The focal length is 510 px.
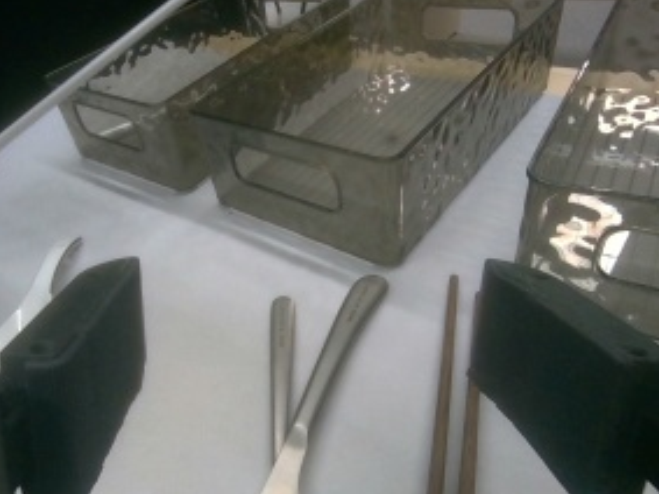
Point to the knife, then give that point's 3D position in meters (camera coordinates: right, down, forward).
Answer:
(317,383), at (-0.006, 0.065, 0.242)

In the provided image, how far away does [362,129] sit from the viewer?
428 millimetres

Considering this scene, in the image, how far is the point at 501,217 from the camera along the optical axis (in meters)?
0.332

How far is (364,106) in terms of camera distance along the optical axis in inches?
18.00

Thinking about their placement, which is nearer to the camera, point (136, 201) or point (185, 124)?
point (185, 124)

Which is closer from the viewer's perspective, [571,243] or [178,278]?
[571,243]

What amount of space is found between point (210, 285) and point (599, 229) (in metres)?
0.205

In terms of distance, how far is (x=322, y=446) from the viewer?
0.226 meters

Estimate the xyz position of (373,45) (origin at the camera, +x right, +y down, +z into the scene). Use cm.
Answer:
(3.9, -18.6, 47.9)

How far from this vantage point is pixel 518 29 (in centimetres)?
43.3

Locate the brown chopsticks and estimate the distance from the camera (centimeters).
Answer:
(443,404), 23.5 centimeters

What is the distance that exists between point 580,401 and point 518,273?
0.081 ft

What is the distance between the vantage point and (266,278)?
309 millimetres

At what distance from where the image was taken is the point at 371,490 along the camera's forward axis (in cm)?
21.1

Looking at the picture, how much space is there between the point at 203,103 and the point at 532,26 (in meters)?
0.227

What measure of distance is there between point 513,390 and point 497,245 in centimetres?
23.2

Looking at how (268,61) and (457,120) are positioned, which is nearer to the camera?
(457,120)

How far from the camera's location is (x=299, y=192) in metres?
0.321

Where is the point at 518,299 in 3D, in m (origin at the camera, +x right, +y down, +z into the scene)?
(0.031, 0.009, 0.090)
